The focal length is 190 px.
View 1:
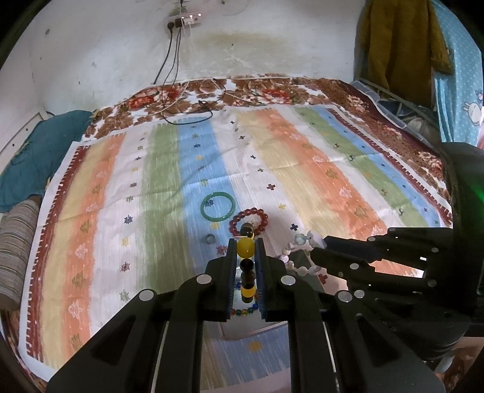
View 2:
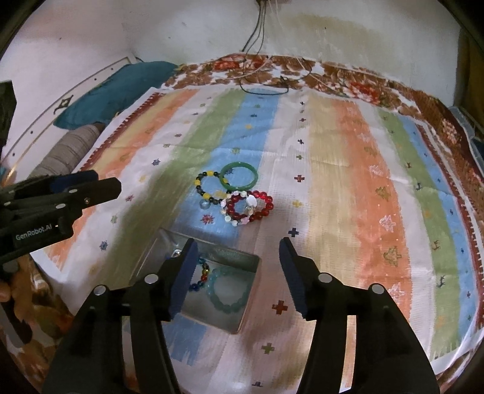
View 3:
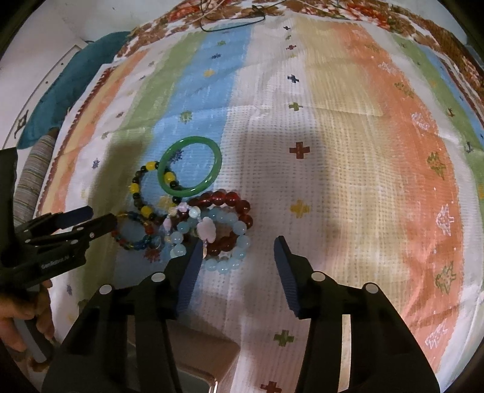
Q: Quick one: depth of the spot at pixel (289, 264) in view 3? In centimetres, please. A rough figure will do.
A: It's 9 centimetres away.
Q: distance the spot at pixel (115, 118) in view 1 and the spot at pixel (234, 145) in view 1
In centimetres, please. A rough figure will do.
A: Close to 64 centimetres.
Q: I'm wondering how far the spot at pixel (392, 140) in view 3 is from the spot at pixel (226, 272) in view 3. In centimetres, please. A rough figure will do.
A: Somewhere around 23 centimetres.
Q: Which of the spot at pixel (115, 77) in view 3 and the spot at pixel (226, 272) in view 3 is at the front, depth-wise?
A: That's the spot at pixel (226, 272) in view 3.
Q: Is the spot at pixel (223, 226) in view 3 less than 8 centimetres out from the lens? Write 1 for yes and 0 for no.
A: 0
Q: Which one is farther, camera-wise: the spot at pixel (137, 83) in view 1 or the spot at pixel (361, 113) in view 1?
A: The spot at pixel (361, 113) in view 1 is further.
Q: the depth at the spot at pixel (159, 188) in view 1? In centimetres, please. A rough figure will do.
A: About 41 centimetres from the camera.
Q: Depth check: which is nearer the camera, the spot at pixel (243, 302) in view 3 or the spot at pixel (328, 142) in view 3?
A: the spot at pixel (243, 302) in view 3
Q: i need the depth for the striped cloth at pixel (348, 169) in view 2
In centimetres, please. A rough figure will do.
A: Close to 35 centimetres.
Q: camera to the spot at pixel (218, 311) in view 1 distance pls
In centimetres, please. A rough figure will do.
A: Around 6 centimetres.
